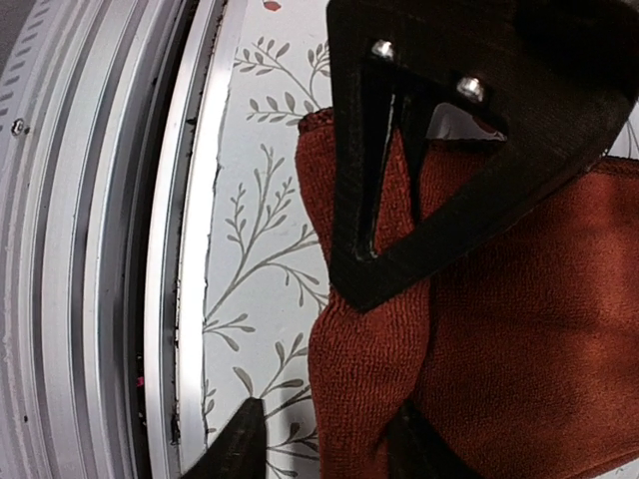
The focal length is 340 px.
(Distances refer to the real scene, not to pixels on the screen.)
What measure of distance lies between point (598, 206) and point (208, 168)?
0.483 feet

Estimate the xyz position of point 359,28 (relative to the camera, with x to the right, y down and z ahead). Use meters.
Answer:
(0.008, -0.044, 0.062)

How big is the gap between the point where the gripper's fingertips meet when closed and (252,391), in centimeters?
3.2

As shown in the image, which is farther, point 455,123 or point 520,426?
point 455,123

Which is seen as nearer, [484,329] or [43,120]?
[484,329]

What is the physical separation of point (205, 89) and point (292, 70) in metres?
0.04

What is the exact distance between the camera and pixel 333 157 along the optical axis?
0.09m

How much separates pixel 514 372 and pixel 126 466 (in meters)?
0.17

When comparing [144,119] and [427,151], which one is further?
[144,119]

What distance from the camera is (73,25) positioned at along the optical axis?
0.443ft

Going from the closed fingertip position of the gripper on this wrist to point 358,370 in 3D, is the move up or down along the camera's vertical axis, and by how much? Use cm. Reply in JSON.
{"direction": "up", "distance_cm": 1.8}

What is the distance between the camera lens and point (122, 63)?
0.13m

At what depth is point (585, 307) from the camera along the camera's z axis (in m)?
0.09

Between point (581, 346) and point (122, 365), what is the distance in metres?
0.18

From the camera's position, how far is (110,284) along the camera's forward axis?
0.12 m

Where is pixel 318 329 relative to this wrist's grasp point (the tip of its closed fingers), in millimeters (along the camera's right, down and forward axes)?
(-2, -27, -4)

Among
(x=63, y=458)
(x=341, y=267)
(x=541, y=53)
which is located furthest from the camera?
(x=63, y=458)

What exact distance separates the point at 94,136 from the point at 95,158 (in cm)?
1.1

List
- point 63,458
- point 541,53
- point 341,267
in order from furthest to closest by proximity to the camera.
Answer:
1. point 63,458
2. point 341,267
3. point 541,53

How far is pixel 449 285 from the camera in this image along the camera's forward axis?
106mm

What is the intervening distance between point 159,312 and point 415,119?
116 millimetres

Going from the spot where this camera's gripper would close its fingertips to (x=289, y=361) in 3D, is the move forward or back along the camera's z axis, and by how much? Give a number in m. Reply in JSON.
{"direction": "forward", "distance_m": 0.018}

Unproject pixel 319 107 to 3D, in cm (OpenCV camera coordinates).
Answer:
(-0.1, -4.8, 12.1)

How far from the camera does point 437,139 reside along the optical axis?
10.7cm

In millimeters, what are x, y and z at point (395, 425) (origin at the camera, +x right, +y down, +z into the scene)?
(20, 52, 82)

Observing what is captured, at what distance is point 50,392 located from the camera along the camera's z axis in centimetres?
11.5

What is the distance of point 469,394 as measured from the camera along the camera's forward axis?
97mm
